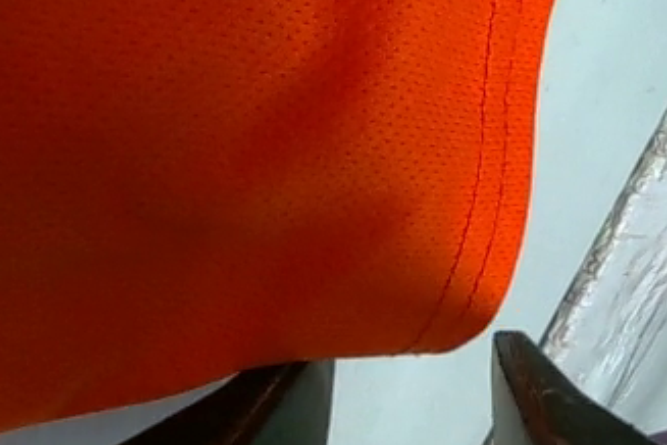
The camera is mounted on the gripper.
Depth-wise, along the approach, the orange hem near x=492, y=121 lies in front of the fingers by 12mm.
The left/right gap between the gripper fingers and the orange hem near x=492, y=121 measures 13mm to the right.
